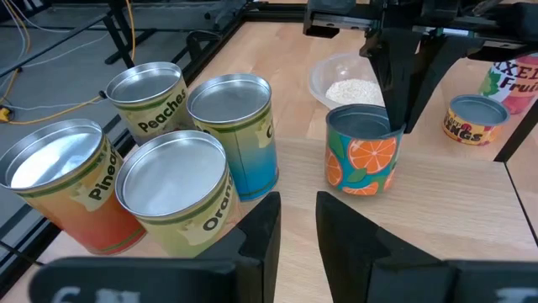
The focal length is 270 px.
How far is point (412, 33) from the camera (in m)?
0.20
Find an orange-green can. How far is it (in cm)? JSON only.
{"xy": [60, 164], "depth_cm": 18.4}
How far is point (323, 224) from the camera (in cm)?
9.2
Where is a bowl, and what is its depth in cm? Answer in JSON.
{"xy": [346, 66], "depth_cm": 43.7}
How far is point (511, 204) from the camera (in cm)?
23.5
